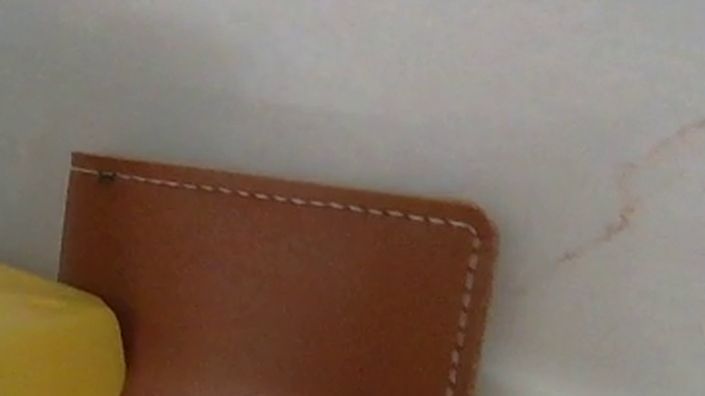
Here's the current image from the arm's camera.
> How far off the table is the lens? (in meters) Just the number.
0.135
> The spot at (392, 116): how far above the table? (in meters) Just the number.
0.000
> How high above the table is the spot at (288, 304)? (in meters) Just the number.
0.019
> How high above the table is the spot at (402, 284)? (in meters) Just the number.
0.018
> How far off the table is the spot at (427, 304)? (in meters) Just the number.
0.018
